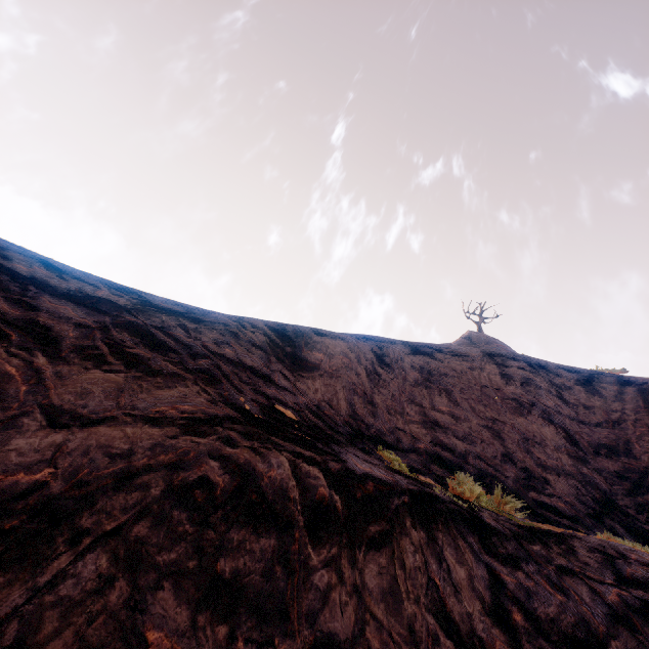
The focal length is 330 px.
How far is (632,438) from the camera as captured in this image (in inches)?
361

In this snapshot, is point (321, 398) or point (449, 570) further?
point (321, 398)

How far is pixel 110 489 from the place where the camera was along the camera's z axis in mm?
2288

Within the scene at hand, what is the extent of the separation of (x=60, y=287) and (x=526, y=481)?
9348 millimetres

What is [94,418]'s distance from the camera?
9.25ft

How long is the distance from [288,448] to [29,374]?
245 centimetres

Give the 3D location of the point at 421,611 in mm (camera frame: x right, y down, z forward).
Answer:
(775, 2307, 2620)

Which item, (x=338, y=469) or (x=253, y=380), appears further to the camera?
(x=253, y=380)

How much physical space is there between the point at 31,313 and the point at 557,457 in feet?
35.1

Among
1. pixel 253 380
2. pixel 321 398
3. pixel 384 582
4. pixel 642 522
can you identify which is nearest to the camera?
pixel 384 582

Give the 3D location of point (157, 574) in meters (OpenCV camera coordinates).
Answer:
(-1.02, 1.53, 1.99)

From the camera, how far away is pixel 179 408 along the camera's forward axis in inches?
133

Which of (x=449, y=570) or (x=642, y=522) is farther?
(x=642, y=522)

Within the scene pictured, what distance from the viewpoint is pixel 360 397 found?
758 cm

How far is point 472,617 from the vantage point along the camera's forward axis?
279 cm

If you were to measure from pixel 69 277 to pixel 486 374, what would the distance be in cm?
1080

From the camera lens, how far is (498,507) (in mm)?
5478

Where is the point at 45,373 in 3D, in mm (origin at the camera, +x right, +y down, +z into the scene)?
(-2593, 459, 3044)

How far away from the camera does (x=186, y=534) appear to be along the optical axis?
7.35 feet

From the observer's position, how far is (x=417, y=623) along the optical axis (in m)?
2.54

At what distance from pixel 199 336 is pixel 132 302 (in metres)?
1.23

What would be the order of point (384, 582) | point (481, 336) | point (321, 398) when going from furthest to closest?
point (481, 336) > point (321, 398) > point (384, 582)

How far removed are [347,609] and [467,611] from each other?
1.23 m
